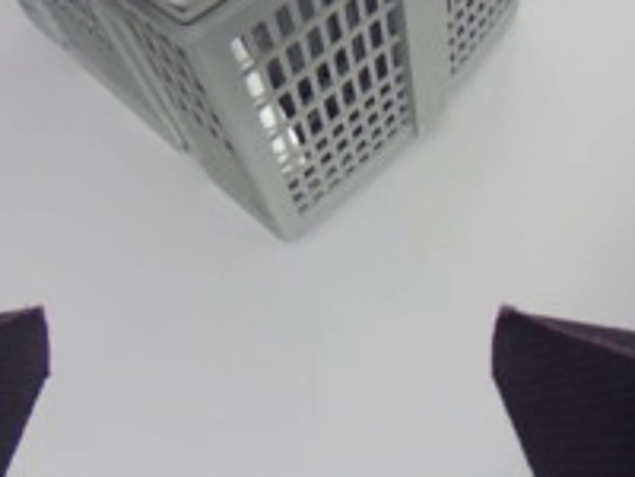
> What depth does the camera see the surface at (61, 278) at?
approx. 27.4cm
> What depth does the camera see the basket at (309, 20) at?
approx. 18.5cm
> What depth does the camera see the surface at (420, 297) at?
approx. 24.5cm
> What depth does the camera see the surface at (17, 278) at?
approx. 27.8cm
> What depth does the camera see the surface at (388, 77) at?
approx. 22.9cm
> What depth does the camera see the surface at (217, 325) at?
approx. 25.4cm
